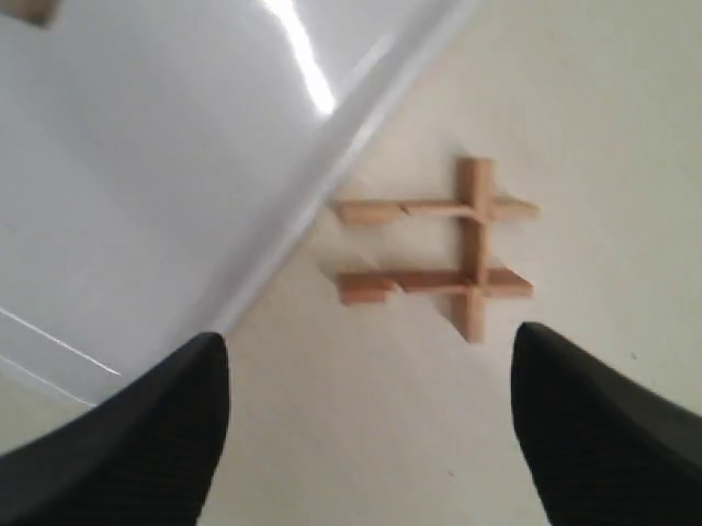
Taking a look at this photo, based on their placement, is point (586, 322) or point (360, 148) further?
point (586, 322)

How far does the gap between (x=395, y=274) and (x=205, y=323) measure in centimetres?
8.1

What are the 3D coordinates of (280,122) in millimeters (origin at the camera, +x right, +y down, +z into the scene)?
(-27, -47, 212)

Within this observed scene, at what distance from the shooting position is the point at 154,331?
0.724ft

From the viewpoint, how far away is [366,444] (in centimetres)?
24.2

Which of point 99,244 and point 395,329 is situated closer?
point 99,244

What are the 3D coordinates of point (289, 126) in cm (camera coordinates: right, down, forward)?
(-2.4, -4.6, 21.3)

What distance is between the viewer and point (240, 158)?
0.213 meters

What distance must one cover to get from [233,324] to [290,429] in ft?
0.184

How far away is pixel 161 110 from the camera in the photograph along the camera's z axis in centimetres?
20.7

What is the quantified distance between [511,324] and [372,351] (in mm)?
63

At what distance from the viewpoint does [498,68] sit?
0.221m

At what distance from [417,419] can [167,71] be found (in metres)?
0.178

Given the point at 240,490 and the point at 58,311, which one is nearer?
the point at 58,311

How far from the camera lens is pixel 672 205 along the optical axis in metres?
0.239

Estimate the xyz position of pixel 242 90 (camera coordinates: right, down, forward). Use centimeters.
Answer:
(-4.1, -5.8, 20.9)

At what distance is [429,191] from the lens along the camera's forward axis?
22.6cm

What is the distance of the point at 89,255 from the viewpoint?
0.698ft

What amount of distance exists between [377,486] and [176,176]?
16.1 cm

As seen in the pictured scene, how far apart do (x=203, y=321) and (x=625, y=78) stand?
20.2 centimetres

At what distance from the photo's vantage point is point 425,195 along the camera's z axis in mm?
226
